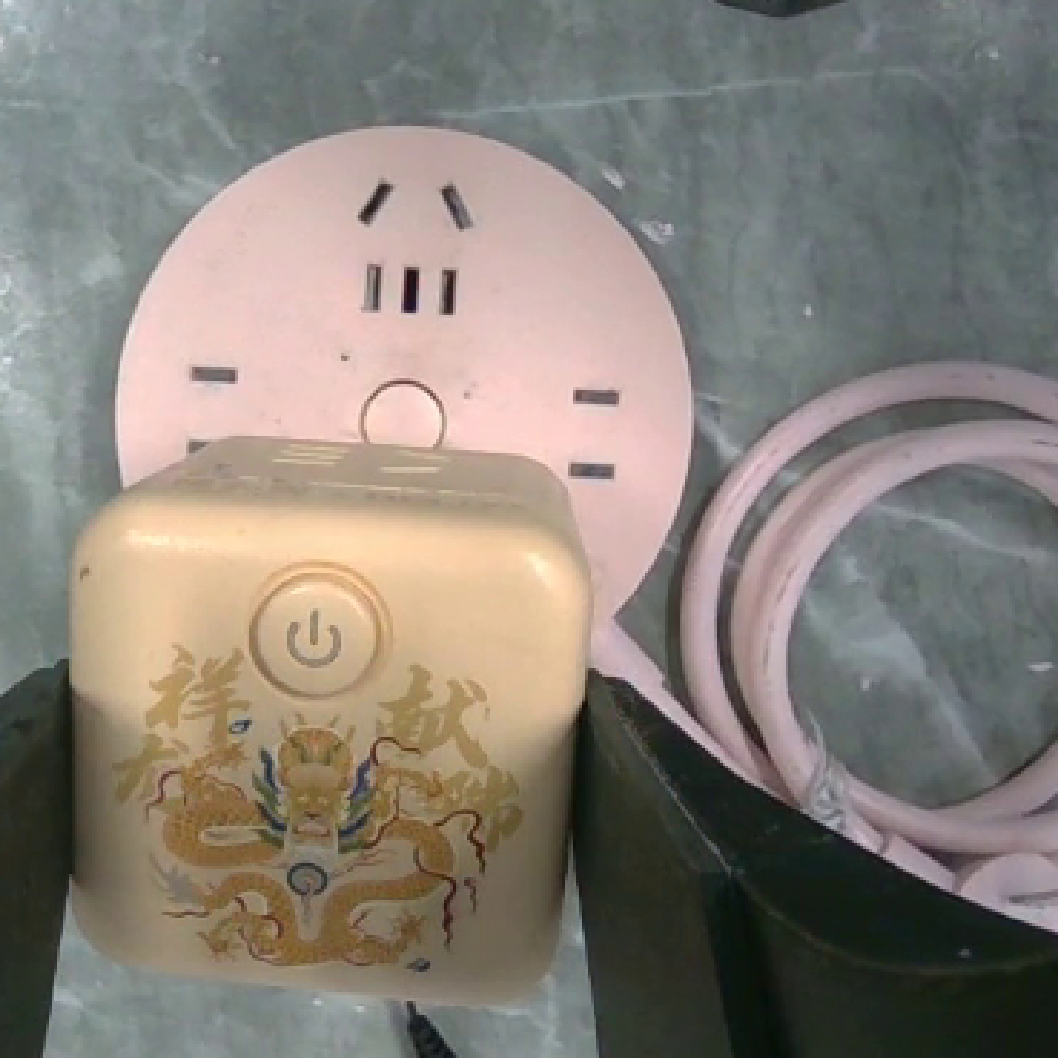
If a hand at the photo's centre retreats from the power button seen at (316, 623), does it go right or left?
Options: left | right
right
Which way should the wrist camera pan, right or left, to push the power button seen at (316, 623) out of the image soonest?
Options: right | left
right
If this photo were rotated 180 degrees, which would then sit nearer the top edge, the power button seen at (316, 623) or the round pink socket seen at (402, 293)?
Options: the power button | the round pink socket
the power button
